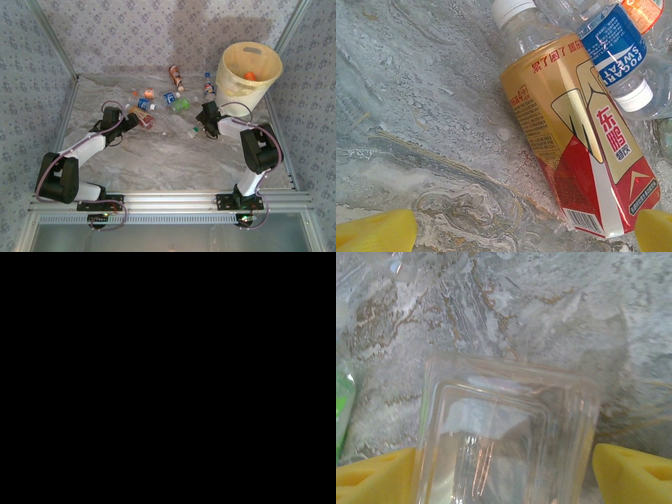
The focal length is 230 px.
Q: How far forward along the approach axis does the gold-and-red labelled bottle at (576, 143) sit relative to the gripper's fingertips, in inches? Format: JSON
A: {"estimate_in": 2.3}
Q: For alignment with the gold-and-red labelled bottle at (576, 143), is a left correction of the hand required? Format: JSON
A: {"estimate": false}
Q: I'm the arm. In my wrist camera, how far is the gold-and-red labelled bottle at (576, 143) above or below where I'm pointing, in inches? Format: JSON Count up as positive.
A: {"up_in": 0.3}
